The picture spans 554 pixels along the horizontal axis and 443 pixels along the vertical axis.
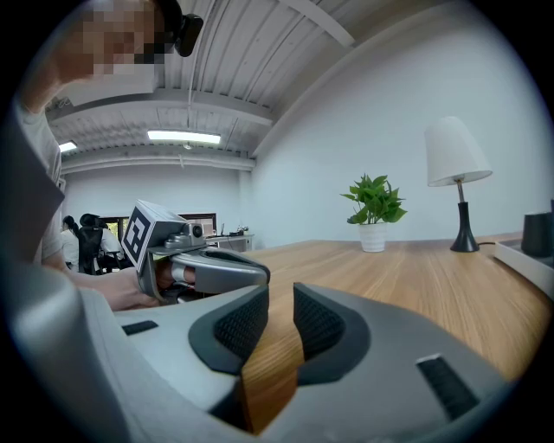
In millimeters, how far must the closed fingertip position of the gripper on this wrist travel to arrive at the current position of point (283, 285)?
158

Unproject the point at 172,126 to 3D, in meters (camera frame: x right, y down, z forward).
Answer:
(-2.173, -1.922, 1.915)

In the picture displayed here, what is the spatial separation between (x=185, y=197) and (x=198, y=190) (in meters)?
0.354

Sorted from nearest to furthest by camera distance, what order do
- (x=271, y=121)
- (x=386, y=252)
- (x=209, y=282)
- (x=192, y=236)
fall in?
(x=209, y=282), (x=192, y=236), (x=386, y=252), (x=271, y=121)

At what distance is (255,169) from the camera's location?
2968mm

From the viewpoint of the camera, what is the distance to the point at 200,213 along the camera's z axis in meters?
2.883

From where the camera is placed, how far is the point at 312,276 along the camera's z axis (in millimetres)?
277

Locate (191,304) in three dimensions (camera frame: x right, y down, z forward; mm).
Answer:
(-53, 52, 63)

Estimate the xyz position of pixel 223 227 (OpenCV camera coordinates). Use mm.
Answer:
(-1368, 217, 3159)

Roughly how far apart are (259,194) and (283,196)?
914 mm

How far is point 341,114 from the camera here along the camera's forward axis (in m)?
1.106

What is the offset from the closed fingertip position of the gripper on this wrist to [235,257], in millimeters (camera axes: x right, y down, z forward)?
(-48, -3, 56)

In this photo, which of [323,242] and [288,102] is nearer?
[323,242]

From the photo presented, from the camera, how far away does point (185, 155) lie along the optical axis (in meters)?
2.264

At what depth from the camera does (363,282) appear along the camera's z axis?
204 millimetres

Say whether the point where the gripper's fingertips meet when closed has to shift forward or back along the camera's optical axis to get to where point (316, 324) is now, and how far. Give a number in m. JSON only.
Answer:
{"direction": "back", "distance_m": 0.035}

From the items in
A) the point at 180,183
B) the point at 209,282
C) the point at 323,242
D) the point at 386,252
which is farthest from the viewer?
the point at 180,183

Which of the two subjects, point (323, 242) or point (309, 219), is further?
point (309, 219)

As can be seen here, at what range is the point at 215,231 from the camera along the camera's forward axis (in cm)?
305.6

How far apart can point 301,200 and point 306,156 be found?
591 millimetres

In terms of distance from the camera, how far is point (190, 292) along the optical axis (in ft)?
0.422

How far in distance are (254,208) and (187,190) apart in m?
1.692

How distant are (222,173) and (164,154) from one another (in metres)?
1.477

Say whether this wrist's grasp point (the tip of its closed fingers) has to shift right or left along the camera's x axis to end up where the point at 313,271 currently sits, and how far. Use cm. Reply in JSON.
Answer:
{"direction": "right", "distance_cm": 9.7}

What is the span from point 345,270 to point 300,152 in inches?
69.16

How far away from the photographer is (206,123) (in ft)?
6.897
